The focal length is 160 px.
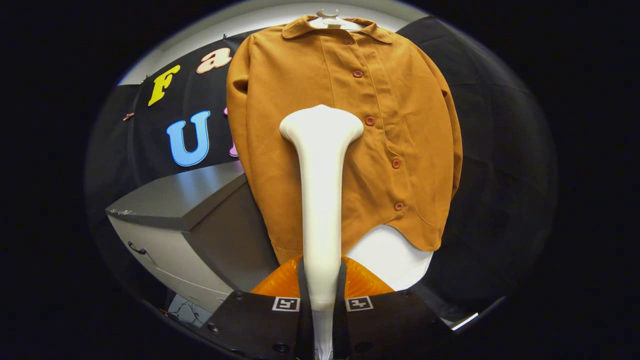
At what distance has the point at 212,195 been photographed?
0.135 m

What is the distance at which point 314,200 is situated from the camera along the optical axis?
13.1 cm

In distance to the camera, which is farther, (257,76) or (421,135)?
(421,135)

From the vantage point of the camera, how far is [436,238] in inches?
10.75

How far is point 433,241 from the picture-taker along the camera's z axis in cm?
27.4

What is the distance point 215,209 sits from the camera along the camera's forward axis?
136 millimetres

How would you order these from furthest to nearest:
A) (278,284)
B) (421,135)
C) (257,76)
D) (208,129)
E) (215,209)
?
(208,129) > (421,135) > (257,76) > (215,209) > (278,284)

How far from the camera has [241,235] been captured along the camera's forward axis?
0.177 m

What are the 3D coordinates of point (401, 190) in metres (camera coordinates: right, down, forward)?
(0.125, 0.007, 0.241)

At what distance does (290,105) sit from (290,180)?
0.125 metres

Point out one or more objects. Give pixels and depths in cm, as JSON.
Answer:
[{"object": "steamer", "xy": [321, 189], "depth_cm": 13.3}, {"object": "grey cabinet", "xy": [185, 199], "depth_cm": 12.5}, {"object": "hanging shirt", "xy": [381, 143], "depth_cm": 22.7}]

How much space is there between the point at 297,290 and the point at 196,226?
9.9 cm

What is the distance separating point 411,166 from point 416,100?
0.454 feet

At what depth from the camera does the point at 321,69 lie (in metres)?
0.195

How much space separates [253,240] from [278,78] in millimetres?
280

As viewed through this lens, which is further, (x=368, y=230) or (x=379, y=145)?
(x=368, y=230)

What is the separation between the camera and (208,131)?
63.5 cm

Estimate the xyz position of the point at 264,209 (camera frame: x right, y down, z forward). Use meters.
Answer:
(-0.088, 0.038, 0.229)
